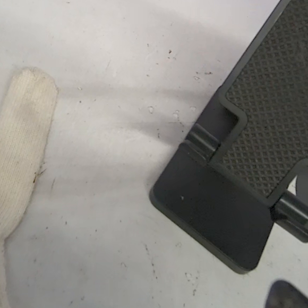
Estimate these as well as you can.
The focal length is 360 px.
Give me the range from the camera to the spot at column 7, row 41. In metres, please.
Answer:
The camera is 0.251 metres from the spot at column 7, row 41.
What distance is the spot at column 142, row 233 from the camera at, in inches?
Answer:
Close to 8.6 inches.
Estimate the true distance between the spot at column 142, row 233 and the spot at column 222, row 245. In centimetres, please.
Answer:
~4.6 centimetres
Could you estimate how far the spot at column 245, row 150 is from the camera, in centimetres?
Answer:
Roughly 19.3 centimetres.
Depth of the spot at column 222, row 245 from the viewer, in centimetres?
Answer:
I'd say 22.5 centimetres.
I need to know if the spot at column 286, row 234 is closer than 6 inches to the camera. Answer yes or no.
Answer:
no
